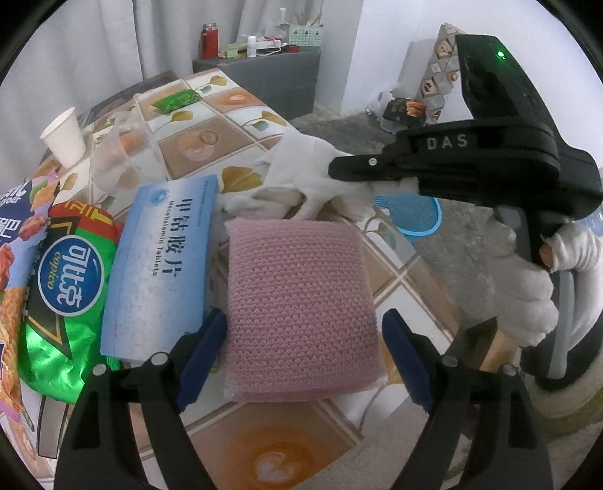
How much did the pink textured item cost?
I can't tell its price from the photo.

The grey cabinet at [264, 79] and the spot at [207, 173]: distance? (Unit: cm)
About 91.2 cm, straight-line.

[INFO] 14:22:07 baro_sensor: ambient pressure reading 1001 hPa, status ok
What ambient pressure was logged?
1001 hPa

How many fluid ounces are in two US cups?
16 US fluid ounces

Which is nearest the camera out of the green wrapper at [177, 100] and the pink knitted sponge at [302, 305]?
The pink knitted sponge, it seems.

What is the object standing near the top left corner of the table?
It is a white disposable cup.

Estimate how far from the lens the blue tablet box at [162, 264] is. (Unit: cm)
The blue tablet box at [162, 264] sits about 11.9 cm away.

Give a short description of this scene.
A black gripper reaches over a table covered in a patterned, tile-like design, with snack packets, a box and a pink textured item on it. On the right, a gloved hand is by a black device marked DAS. A grey cabinet and pale curtains are in the background.

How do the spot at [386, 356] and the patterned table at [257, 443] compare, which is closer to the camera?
The patterned table at [257, 443], by the look of it.

